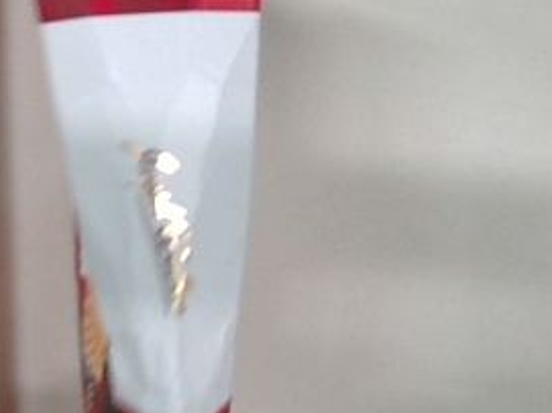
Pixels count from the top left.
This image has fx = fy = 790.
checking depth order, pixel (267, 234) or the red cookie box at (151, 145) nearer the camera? red cookie box at (151, 145)
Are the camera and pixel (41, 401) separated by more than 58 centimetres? No.
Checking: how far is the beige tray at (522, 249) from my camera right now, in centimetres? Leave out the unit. 27
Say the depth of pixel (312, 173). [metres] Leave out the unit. 0.26
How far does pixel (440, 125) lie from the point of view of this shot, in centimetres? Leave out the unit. 26
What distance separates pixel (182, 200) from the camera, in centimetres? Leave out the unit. 13
